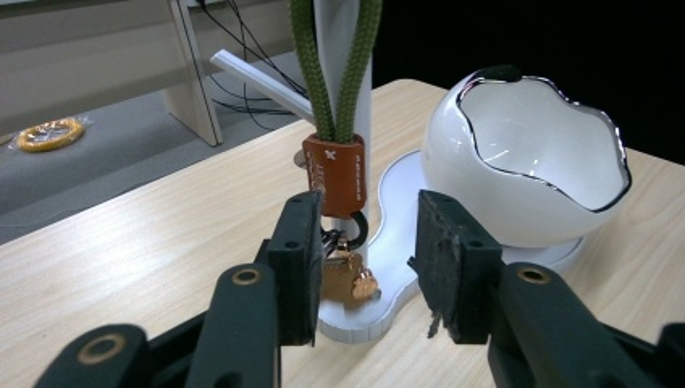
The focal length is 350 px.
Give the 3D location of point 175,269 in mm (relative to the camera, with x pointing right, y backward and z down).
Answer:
(-127, -265, 57)

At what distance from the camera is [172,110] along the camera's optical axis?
185.2cm

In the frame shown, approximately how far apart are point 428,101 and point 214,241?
341 mm

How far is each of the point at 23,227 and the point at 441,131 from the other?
1611 mm

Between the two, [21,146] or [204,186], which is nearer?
[204,186]

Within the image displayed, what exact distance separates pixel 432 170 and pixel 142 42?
4.517 feet

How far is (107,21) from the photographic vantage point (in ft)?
3.776

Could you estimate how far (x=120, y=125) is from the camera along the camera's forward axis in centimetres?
184.7

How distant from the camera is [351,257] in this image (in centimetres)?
18.2

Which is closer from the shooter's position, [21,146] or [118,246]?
[118,246]

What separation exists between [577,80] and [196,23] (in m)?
1.281

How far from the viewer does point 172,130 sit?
1791mm

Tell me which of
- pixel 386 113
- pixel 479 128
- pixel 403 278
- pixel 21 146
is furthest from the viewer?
pixel 21 146

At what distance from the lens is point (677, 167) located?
345mm

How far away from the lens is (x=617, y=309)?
0.746 feet

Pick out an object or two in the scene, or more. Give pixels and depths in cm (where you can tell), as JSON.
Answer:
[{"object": "green lanyard", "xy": [351, 83], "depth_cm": 12.1}, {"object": "keys", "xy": [343, 270], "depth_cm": 18.8}, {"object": "white post", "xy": [343, 49]}]

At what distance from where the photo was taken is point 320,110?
13.6cm

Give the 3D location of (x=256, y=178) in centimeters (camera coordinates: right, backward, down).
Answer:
(-8.7, -35.4, -1.6)
